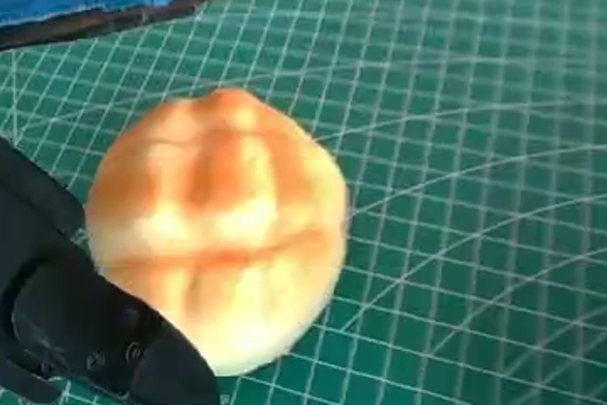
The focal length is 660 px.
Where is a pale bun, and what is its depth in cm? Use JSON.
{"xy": [220, 206], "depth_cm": 17.2}
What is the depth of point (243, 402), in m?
0.188
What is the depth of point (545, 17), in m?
0.245
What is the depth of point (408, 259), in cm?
20.3
